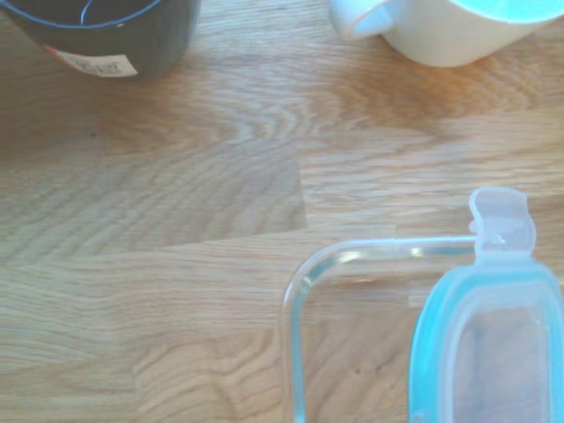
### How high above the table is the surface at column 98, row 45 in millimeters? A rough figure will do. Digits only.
90

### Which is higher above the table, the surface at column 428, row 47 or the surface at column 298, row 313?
surface at column 428, row 47

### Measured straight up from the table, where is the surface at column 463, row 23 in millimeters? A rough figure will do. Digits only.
71

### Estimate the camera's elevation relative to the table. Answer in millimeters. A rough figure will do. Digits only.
286

